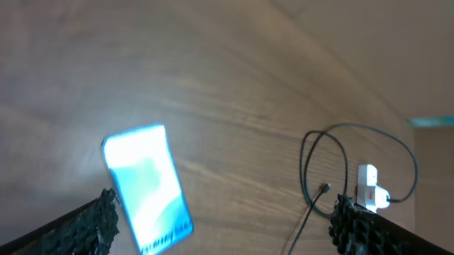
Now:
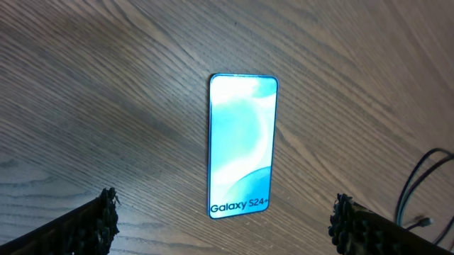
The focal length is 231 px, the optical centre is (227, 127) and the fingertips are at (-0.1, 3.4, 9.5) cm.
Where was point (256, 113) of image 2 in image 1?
[153, 157]
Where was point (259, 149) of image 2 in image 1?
[164, 185]
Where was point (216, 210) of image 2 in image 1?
[147, 251]
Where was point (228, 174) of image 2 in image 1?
[146, 215]
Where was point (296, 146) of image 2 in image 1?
[199, 171]
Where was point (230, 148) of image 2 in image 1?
[140, 193]
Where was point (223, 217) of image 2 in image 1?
[156, 254]
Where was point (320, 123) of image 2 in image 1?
[212, 145]
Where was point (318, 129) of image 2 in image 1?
[212, 150]
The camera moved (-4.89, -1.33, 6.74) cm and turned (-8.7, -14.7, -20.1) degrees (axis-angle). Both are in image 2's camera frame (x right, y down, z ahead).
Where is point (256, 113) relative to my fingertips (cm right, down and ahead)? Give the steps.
In image 1: (153, 157)
Lens distortion: small
With the camera's turn undone = (153, 157) rotated by (8.7, 14.7, 20.1) degrees = (214, 106)
Parallax in x = 214 − 256 = -42 px
Pixels from centre = 214 − 227 = -13 px
Depth = (focal length × move right − pixels from centre × move ahead) / parallax = (231 × (-4.89) − (-13) × 6.74) / (-42) = (-1129.59 − (-87.62)) / (-42) = -1041.97 / (-42) = 24.8 cm
Right of the camera = (x − centre x) × depth / focal length = (256 − 227) × 24.8 / 231 = 3.1 cm
Down from the camera = (y − centre y) × depth / focal length = (113 − 127) × 24.8 / 231 = -1.5 cm
Offset = (right, down, depth) − fingertips = (3.1, -1.5, 24.8) − (-0.1, 3.4, 9.5) = (3.2, -4.9, 15.3) cm
If I closed now, would that point be between the fingertips? no
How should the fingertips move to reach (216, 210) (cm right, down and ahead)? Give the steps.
In image 1: (147, 251)
Lens distortion: small
With the camera's turn undone = (147, 251) rotated by (8.7, 14.7, 20.1) degrees = (184, 182)
Parallax in x = 184 − 216 = -32 px
Pixels from centre = 184 − 227 = -43 px
Depth = (focal length × move right − pixels from centre × move ahead) / parallax = (231 × (-4.89) − (-43) × 6.74) / (-32) = (-1129.59 − (-289.82)) / (-32) = -839.77 / (-32) = 26.2 cm
Right of the camera = (x − centre x) × depth / focal length = (216 − 227) × 26.2 / 231 = -1.2 cm
Down from the camera = (y − centre y) × depth / focal length = (210 − 127) × 26.2 / 231 = 9.4 cm
Offset = (right, down, depth) − fingertips = (-1.2, 9.4, 26.2) − (-0.1, 3.4, 9.5) = (-1.1, 6.0, 16.7) cm
If I closed now, would that point be between the fingertips? no
